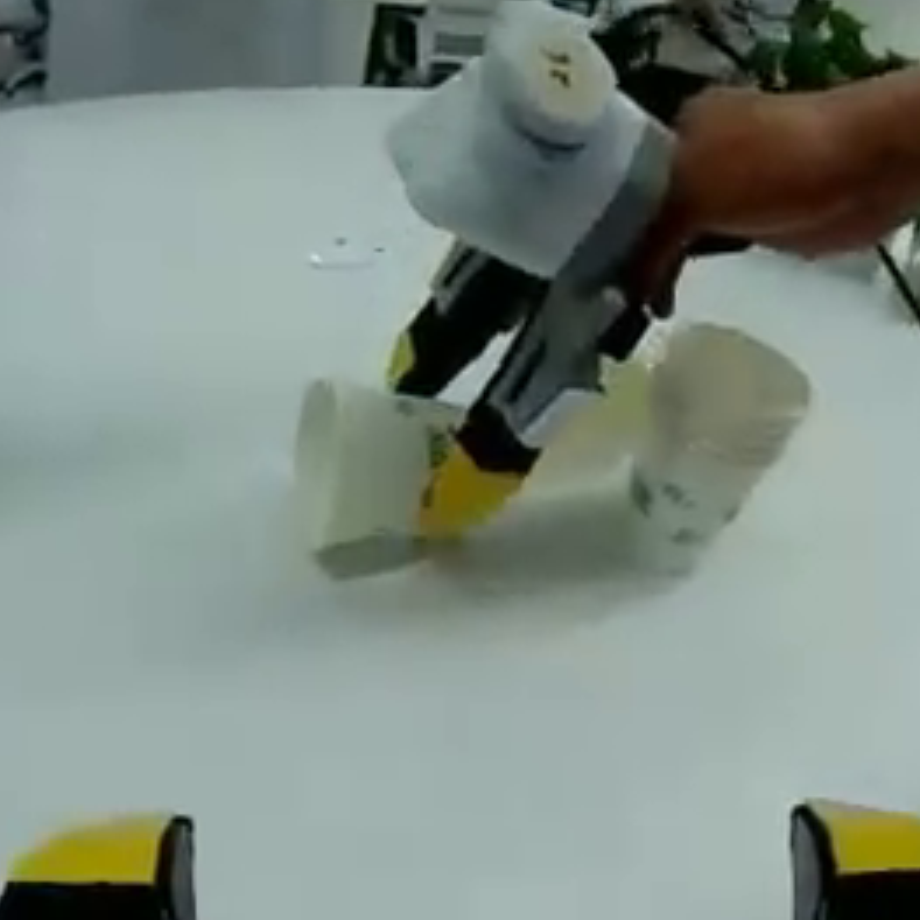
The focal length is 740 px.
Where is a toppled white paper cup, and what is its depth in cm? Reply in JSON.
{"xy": [365, 477], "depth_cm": 31.2}
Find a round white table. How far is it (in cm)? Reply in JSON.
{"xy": [50, 547], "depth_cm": 30.9}
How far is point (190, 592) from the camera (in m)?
0.31
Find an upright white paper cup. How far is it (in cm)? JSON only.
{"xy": [701, 432], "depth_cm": 31.6}
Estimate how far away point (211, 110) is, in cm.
85.8
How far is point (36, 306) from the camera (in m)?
0.45
